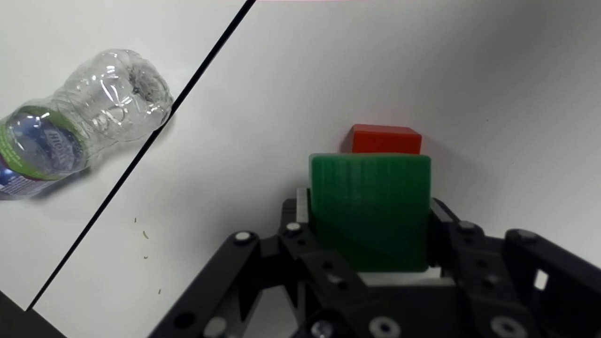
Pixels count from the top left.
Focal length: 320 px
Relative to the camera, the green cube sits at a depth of 5 inches.
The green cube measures 2 inches across.
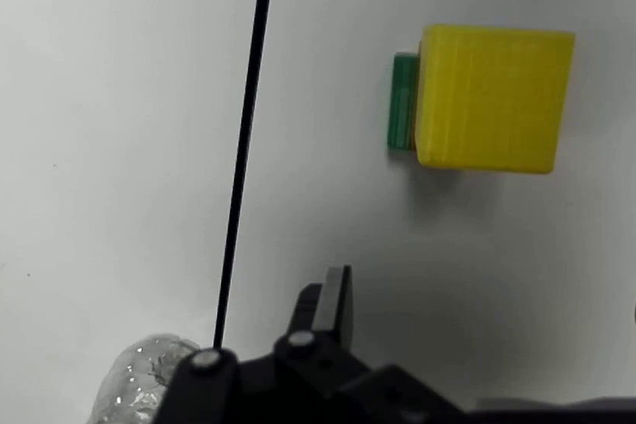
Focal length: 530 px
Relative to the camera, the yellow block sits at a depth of 7 inches.
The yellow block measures 2 inches across.
